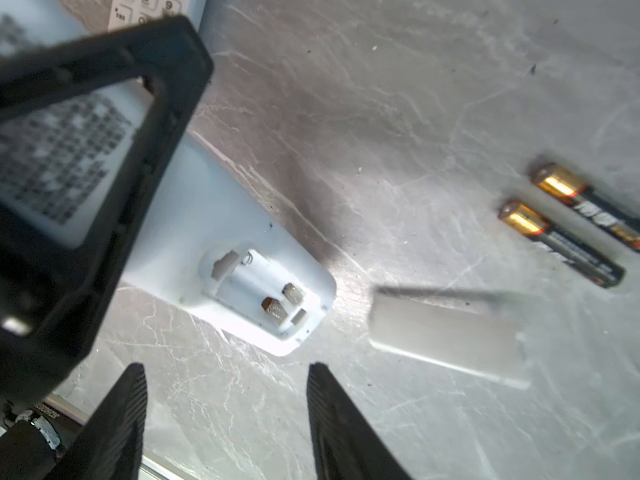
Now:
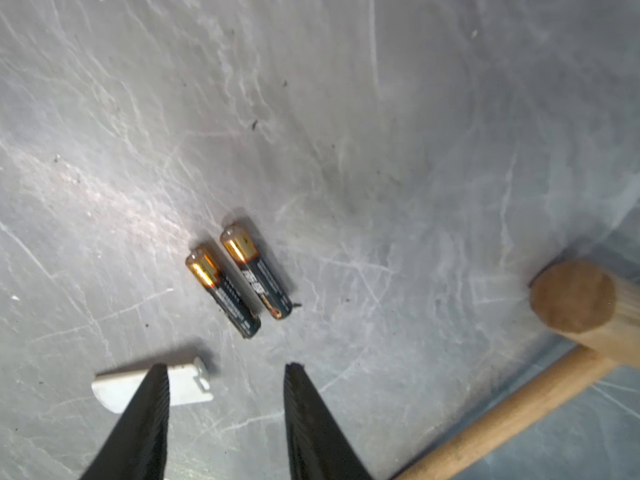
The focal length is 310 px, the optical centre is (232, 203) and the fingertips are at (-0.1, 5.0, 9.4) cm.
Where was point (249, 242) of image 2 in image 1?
[571, 174]
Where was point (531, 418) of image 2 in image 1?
out of view
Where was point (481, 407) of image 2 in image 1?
out of view
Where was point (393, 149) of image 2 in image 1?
out of view
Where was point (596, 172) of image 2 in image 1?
out of view
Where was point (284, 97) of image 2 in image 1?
[560, 32]
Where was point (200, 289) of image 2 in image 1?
[523, 245]
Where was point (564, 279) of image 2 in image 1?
out of view
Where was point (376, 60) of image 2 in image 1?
out of view
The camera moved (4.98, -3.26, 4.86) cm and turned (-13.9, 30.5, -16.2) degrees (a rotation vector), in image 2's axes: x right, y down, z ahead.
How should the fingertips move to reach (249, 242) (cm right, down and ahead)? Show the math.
Match in image 1: (571, 174)
Lens distortion: small
Without the rotation = (571, 174) rotated by (13.9, -30.5, 16.2) degrees = (336, 166)
Parallax in x = 336 − 249 = 87 px
Pixels from centre = 336 − 232 = 104 px
Depth = (focal length × move right − pixels from centre × move ahead) / parallax = (310 × 4.98 − 104 × 4.86) / 87 = (1543.8 − 505.44) / 87 = 1038.36 / 87 = 11.9 cm
Right of the camera = (x − centre x) × depth / focal length = (249 − 232) × 11.9 / 310 = 0.7 cm
Down from the camera = (y − centre y) × depth / focal length = (242 − 203) × 11.9 / 310 = 1.5 cm
Offset = (right, down, depth) − fingertips = (0.7, 1.5, 11.9) − (-0.1, 5.0, 9.4) = (0.8, -3.5, 2.5) cm
Between the fingers? no
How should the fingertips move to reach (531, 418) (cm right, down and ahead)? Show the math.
Match in image 1: out of view, so can't triangulate
Estimated depth ≈ 14.4 cm
Right of the camera ≈ 14.0 cm
Down from the camera ≈ 9.4 cm
Offset = (right, down, depth) − fingertips = (14.0, 9.4, 14.4) − (-0.1, 5.0, 9.4) = (14.1, 4.4, 5.0) cm
Between the fingers? no
